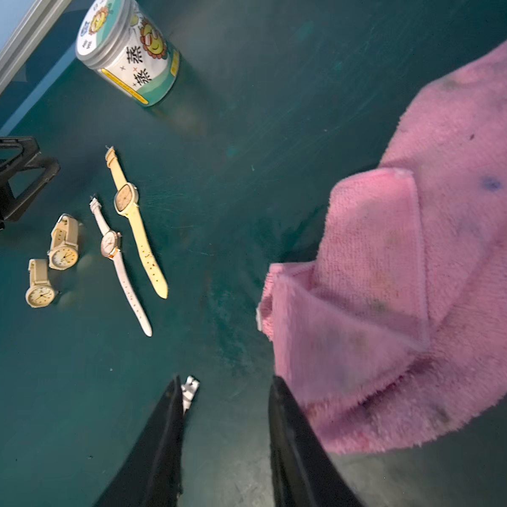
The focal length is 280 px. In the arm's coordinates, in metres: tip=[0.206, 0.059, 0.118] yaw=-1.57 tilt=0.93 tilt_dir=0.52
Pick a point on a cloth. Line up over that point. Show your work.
Cloth: at (429, 263)
Where the gripper would land: (302, 374)
Error right in the picture: about 0.067 m
Error up in the picture: about 0.053 m
Picture right, in the arm's axes = (cos(yaw), sin(yaw)) = (cos(-1.57), sin(-1.57)) = (0.001, -1.000)
Picture up, in the arm's axes = (-sin(yaw), cos(yaw)) = (1.000, 0.001)
Move = error right * picture right + error up * picture up = 0.067 * (0.001, -1.000) + 0.053 * (1.000, 0.001) = (0.053, -0.067) m
Goal = tip + move = (0.206, 0.059) + (0.053, -0.067) = (0.259, -0.008) m
Length of the move = sqrt(0.053^2 + (-0.067)^2) = 0.085 m
Already lined up (within 0.02 m)? 0.085 >= 0.02, so no
